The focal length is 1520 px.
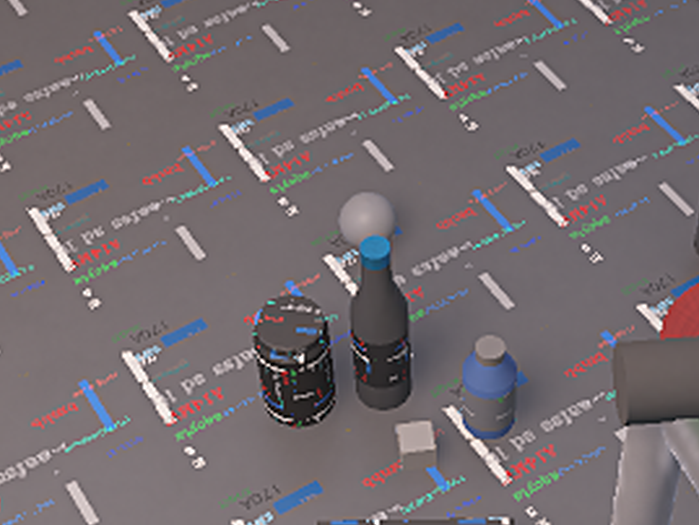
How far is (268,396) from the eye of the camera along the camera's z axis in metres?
1.589

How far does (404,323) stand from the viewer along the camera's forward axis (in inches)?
60.40

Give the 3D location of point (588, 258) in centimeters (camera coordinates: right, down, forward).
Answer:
(27.6, -0.4, 174.9)

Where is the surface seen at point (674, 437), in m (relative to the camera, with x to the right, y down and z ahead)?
(0.210, 0.114, 0.972)

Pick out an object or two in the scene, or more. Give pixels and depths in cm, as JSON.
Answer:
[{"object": "bottle", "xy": [380, 331], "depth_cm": 152.2}, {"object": "jar", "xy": [294, 362], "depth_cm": 152.5}]

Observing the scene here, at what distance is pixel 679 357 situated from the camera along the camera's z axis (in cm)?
95.0

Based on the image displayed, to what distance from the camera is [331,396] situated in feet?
5.270

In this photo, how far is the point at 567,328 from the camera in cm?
168.4

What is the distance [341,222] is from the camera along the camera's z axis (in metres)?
1.747

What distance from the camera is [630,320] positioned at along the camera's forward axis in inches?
66.38

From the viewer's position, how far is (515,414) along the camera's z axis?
5.290ft
